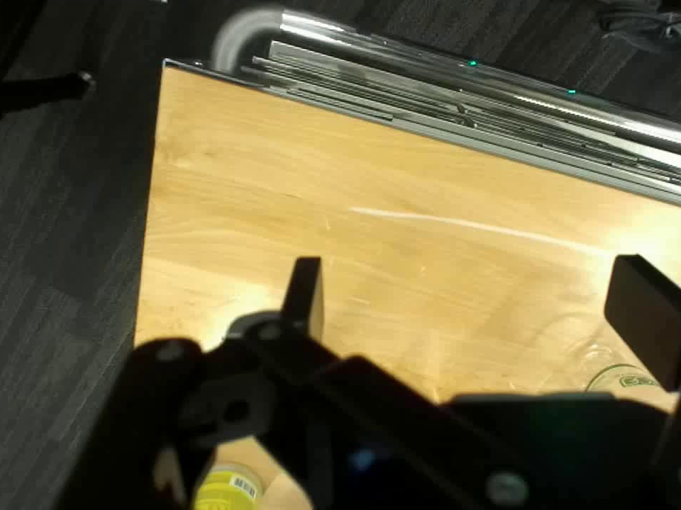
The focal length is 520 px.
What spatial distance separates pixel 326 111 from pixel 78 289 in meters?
1.378

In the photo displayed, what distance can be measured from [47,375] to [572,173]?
171.9 cm

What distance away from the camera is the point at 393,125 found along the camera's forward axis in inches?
16.28

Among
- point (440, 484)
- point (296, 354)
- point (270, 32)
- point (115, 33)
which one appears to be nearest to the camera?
point (440, 484)

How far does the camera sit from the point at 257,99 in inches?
16.49

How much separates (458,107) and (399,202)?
0.092 m

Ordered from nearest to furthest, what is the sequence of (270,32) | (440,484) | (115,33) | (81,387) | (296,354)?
(440,484), (296,354), (270,32), (115,33), (81,387)

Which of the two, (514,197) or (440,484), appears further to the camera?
(514,197)

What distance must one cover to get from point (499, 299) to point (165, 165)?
0.304 meters

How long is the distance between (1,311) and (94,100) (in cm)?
71.6

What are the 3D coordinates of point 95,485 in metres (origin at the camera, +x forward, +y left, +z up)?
(0.074, 0.033, -0.032)

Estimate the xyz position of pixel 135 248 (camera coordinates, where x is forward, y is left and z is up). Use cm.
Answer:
(149.1, 56.3, 1.6)

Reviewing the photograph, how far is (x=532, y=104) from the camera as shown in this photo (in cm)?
39.9

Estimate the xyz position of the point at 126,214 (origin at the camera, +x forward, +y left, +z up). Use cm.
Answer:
(146.3, 57.4, 10.8)

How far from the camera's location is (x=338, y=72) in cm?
41.3

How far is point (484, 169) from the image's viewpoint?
16.31 inches

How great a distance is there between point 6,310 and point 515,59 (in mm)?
1577

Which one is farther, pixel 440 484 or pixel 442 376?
pixel 442 376

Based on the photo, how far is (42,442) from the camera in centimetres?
176.0

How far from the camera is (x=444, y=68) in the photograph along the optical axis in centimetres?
39.5

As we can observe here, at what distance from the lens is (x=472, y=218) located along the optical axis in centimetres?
42.7

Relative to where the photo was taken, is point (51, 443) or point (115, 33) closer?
point (115, 33)

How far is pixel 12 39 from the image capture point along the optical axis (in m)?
1.008
